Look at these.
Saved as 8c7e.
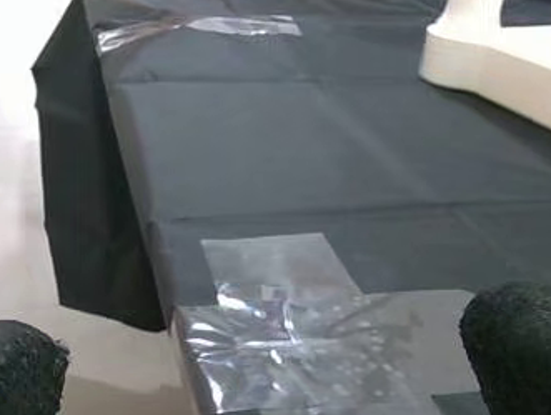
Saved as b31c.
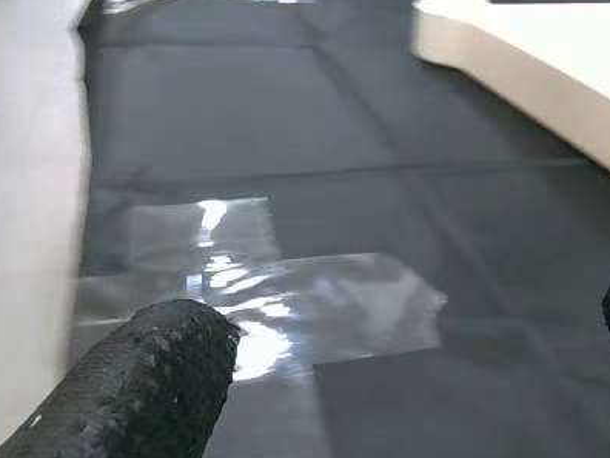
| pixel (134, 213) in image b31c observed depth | 27.7 cm |
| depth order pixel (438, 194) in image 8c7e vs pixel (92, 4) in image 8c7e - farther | pixel (92, 4) in image 8c7e |
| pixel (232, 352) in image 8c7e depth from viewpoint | 22.8 cm |
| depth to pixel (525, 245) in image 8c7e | 31.5 cm |
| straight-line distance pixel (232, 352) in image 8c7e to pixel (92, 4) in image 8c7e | 56.2 cm |
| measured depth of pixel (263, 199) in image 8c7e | 33.4 cm |
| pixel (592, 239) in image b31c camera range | 26.5 cm |
